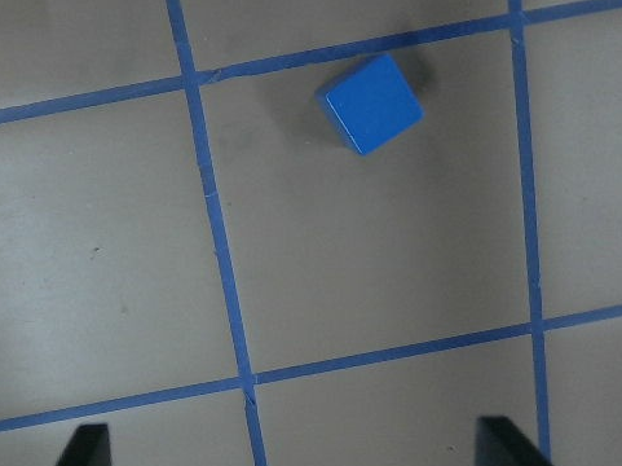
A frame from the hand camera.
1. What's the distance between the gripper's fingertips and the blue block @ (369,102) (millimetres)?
274 millimetres
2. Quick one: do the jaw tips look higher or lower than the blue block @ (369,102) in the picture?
lower
